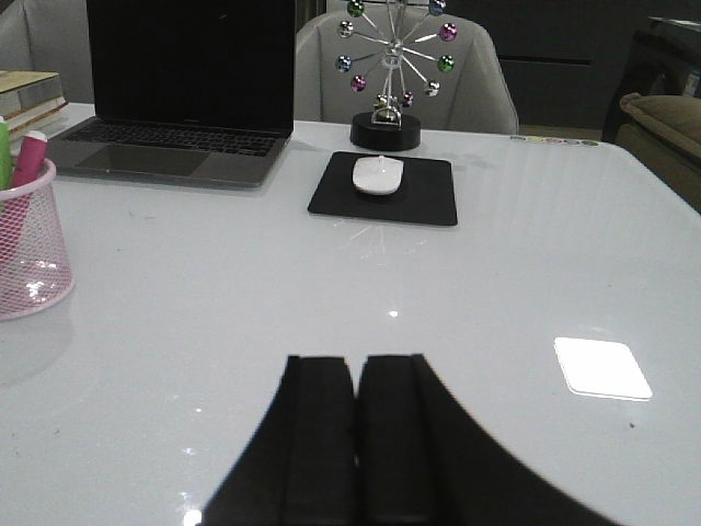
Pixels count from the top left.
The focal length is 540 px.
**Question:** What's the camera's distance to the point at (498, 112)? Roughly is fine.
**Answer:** approx. 36 inches

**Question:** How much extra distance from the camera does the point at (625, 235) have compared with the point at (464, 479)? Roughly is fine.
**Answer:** approx. 20 inches

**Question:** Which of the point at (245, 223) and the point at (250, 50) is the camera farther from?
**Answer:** the point at (250, 50)

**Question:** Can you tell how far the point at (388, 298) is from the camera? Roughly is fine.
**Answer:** approx. 18 inches

